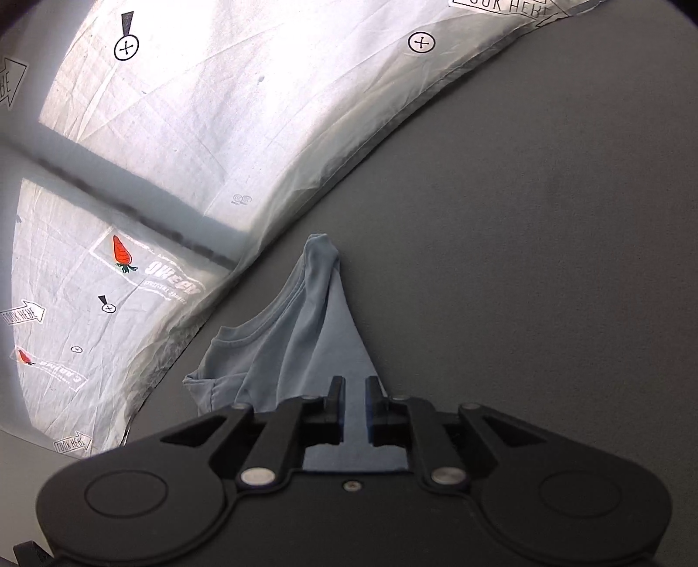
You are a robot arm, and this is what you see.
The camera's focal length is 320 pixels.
### Give the depth of the white sheet at [174, 131] relative to the camera. (in millimetres)
260 millimeters

### is the point at [355, 457] closer than 360 millimeters to the camera
(yes/no)
Yes

### Does the point at [579, 121] appear closer to the camera than the point at [169, 421] in this picture? (yes/no)
Yes

### How far does the point at [480, 344] lie from the point of view of this shot in millimetres?
162 millimeters

### Any idea how far the point at [580, 431] is from the white sheet at [174, 131] in millimetres?
396 millimeters

### Is the camera closer to the point at [476, 167] than to the point at [580, 431]? (yes/no)
No

### What depth does the camera see the point at [542, 374] at in millimetres?
133 millimeters

### How far would I have to move to get from the point at [579, 121] to the point at [476, 167] in a straight line in millimetres?
90 millimeters

